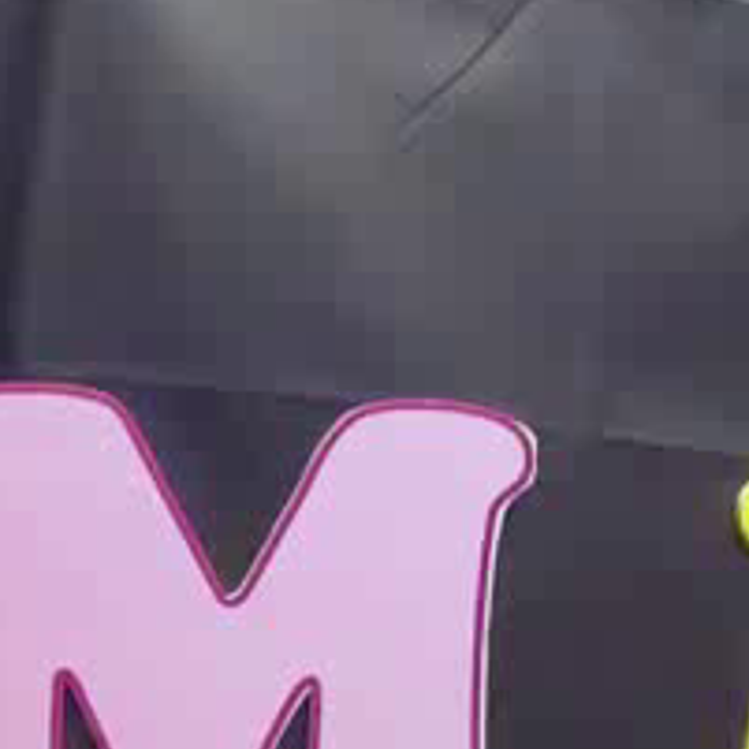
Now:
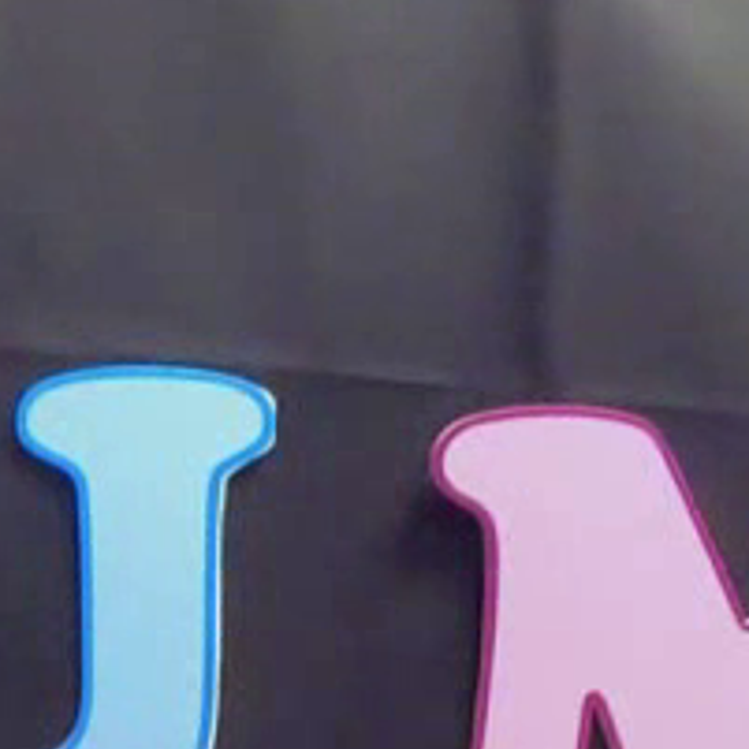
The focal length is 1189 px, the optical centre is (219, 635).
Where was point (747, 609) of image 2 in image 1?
[226, 584]
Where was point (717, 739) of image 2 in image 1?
[204, 718]
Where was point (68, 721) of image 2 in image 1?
out of view
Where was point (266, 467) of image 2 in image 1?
out of view
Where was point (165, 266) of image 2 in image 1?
out of view
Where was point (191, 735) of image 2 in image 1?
out of view
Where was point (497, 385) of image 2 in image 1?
out of view
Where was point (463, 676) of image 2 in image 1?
out of view
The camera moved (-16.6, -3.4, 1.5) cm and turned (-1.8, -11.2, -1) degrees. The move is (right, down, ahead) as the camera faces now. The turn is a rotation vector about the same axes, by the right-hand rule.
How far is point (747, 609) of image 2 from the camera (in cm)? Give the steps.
Same point in image 1: (226, 584)
Lens distortion: too large to triangulate
Depth ≈ 63.7 cm
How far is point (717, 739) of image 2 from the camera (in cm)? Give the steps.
Same point in image 1: (204, 718)
Lens distortion: too large to triangulate
Depth ≈ 64.1 cm
